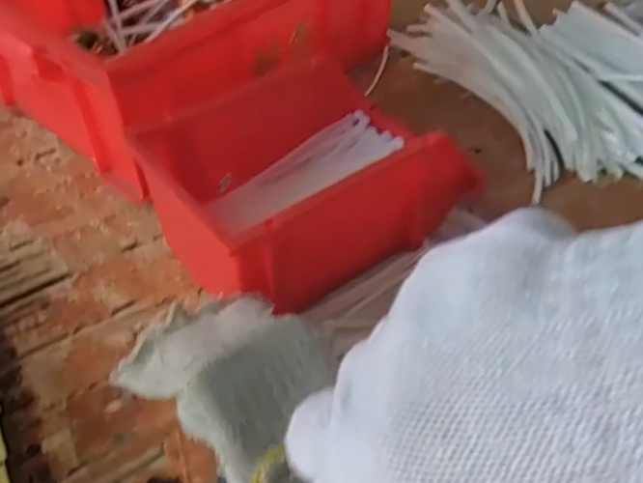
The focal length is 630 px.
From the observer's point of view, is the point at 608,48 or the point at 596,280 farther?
the point at 608,48

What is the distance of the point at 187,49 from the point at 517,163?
33.3cm

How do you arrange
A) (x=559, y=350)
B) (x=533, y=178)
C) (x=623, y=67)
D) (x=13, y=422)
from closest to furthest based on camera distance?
(x=559, y=350) < (x=13, y=422) < (x=533, y=178) < (x=623, y=67)

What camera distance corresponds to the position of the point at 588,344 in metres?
0.110

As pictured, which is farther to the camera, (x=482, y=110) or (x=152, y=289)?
(x=482, y=110)

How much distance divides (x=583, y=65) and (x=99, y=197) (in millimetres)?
540

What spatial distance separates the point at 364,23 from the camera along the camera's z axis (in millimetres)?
729

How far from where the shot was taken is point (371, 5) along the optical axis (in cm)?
72.0

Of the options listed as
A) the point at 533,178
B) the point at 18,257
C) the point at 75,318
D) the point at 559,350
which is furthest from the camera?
the point at 533,178

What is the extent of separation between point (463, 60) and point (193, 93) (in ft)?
1.136

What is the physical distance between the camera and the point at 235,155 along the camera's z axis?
539 millimetres

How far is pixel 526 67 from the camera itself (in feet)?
2.228

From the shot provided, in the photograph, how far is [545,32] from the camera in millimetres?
751

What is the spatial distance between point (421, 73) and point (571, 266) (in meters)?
0.652

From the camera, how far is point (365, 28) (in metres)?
0.733

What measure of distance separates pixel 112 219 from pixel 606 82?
536 millimetres

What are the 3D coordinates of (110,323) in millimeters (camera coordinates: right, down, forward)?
(-163, 63, 485)

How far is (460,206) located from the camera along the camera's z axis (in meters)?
0.577

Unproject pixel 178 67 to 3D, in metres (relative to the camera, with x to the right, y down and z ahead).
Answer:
(-0.121, -0.147, 0.527)

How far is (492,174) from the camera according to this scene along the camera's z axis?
0.621 m

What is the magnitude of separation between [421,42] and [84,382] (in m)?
0.556

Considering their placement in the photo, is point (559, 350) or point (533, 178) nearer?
point (559, 350)

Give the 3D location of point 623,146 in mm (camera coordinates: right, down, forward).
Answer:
(293, -92, 608)
